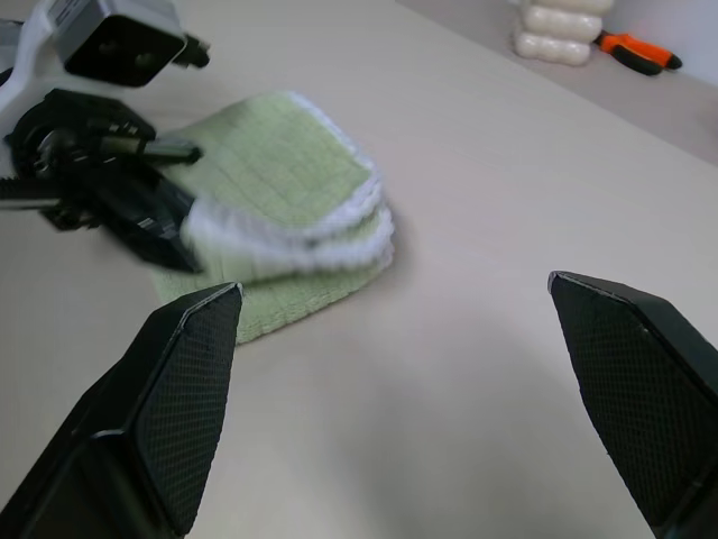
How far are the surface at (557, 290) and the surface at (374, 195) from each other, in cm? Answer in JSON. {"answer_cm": 16.1}
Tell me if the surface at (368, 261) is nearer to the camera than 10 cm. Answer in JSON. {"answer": false}
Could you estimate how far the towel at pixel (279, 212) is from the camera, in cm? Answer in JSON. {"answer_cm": 25.5}
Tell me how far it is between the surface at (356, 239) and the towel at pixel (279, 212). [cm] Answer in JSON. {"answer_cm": 4.9}
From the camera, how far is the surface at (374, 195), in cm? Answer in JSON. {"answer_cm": 25.0}
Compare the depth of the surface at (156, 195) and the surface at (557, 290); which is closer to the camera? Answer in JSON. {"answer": "surface at (557, 290)"}
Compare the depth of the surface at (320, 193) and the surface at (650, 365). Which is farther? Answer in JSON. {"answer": "surface at (320, 193)"}
